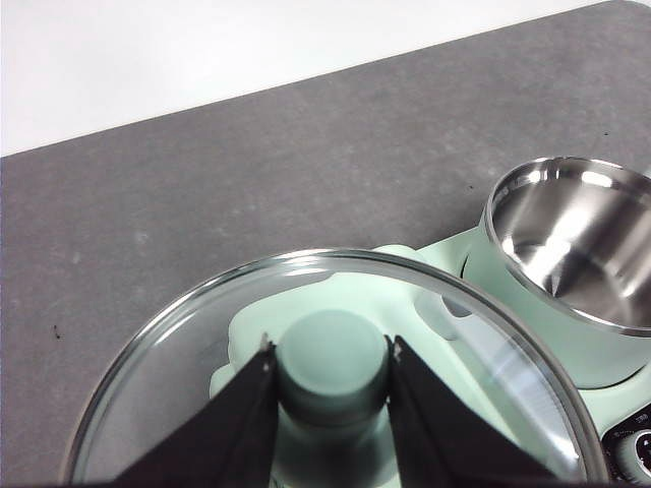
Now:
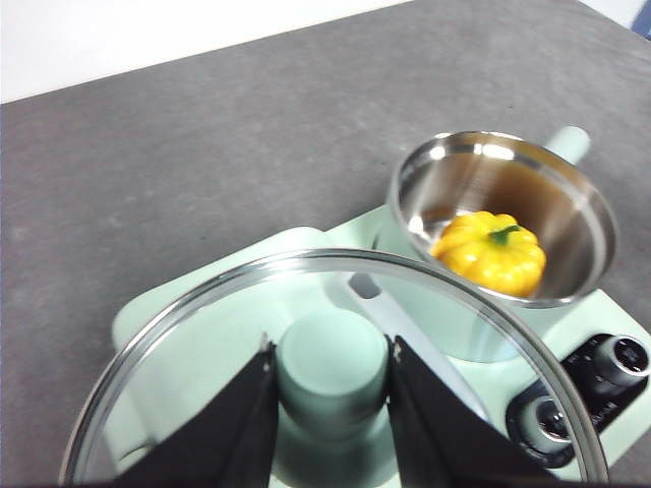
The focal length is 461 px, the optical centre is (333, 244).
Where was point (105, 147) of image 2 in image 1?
[214, 165]
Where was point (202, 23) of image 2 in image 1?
[303, 54]
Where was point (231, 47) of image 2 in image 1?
[327, 75]
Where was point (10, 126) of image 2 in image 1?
[135, 144]
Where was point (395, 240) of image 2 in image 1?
[486, 261]
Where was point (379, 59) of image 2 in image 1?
[469, 85]
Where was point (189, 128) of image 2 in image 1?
[288, 149]
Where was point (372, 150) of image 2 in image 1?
[460, 174]
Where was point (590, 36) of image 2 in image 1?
out of view
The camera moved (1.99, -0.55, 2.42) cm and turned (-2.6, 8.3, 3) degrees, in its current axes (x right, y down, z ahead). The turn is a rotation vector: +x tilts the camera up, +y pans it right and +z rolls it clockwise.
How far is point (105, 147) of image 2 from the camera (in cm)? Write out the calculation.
Match in image 1: (214, 165)
Lens distortion: small
Without the rotation = (214, 165) rotated by (2.6, -8.3, -3) degrees = (133, 147)
Parallax in x = 133 − 105 = 28 px
Pixels from centre = 133 − 333 = -200 px
Depth = (focal length × move right − pixels from centre × move ahead) / parallax = (461 × 1.99 − (-200) × 2.42) / 28 = (917.39 − (-484)) / 28 = 1401.39 / 28 = 50.0 cm
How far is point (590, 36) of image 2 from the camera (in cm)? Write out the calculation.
Match in image 1: out of view, so can't triangulate
Depth ≈ 77.6 cm
